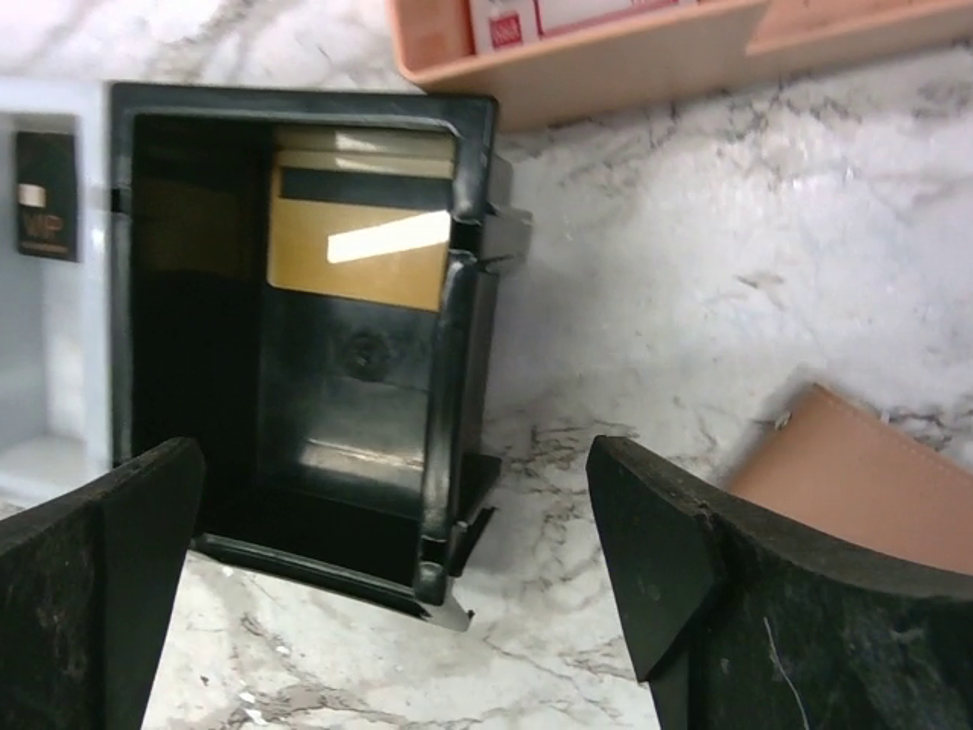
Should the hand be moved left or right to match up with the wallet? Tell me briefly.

My answer: right.

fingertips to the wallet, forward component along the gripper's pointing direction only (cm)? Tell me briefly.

2.3 cm.

